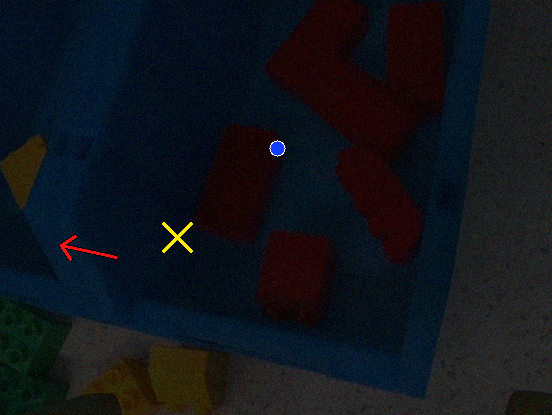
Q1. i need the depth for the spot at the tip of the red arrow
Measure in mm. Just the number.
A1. 205

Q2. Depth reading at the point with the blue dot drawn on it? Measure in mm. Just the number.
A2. 288

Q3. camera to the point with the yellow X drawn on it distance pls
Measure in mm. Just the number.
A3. 270

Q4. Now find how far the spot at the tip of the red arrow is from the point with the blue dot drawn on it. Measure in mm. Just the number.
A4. 132

